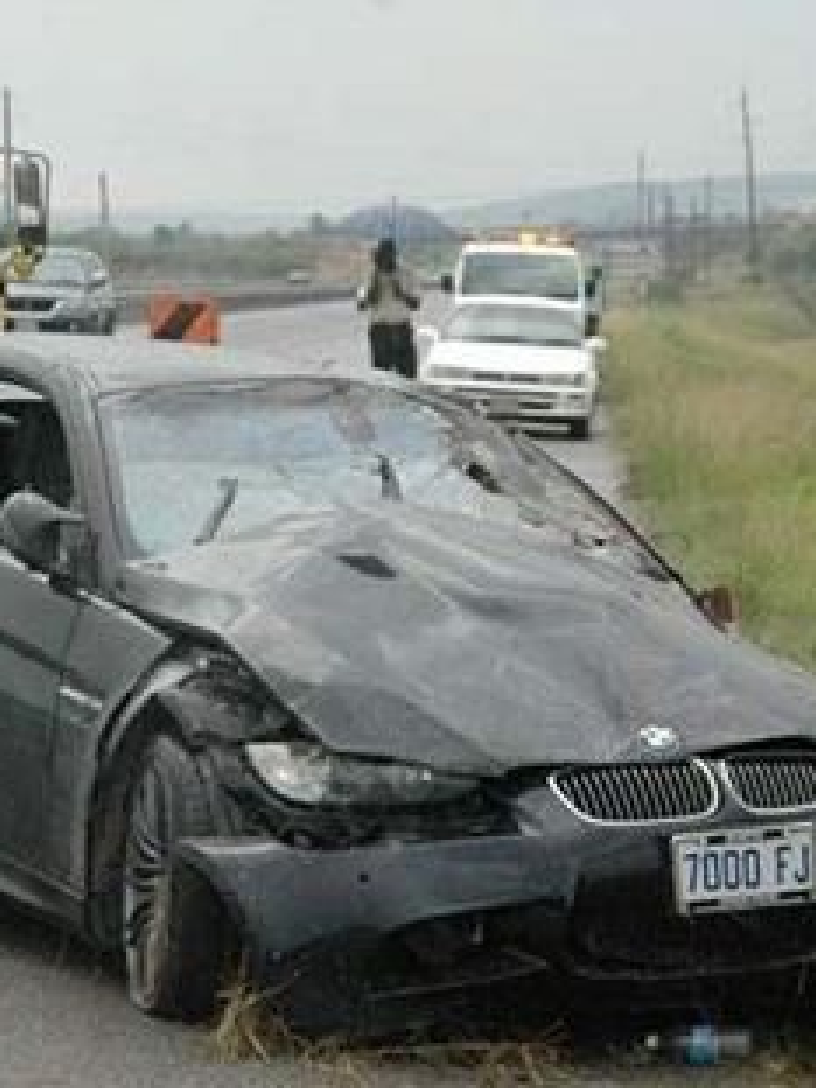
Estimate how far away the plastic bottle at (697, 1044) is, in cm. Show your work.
Edges: (641, 1043), (754, 1043)
Actual size ≈ 23.3 cm
Size in pixels = 754 - 641 = 113 px
Focal length ≈ 2790 px
Depth = focal length · actual size / size in pixels = 2790 · 23.3 / 113 = 575.3 cm
